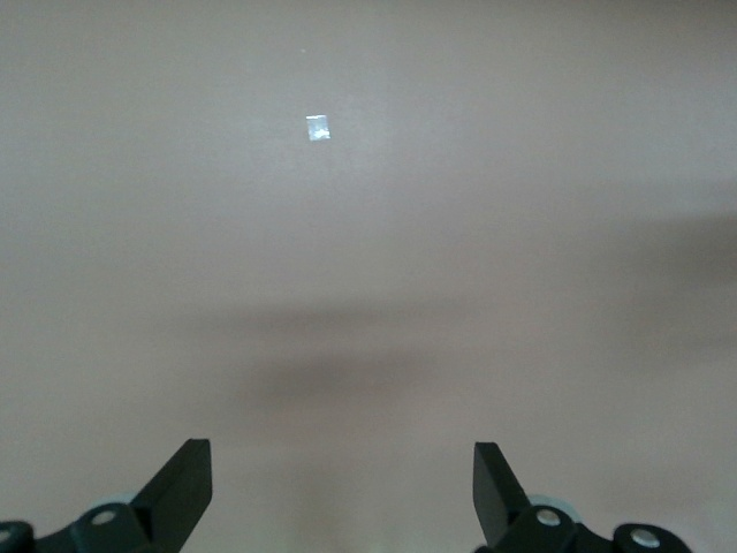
The distance between the lens and the spot at pixel column 407, row 47 is 557 millimeters.
Taking depth into account, the spot at pixel column 456, row 167 and the spot at pixel column 464, row 521 are 530 millimeters apart.
In this image, the spot at pixel column 464, row 521 is behind the spot at pixel column 456, row 167 by roughly 95 millimeters.
The direct distance between the spot at pixel column 17, row 347 and the spot at pixel column 337, row 313 works out to 424 millimeters.
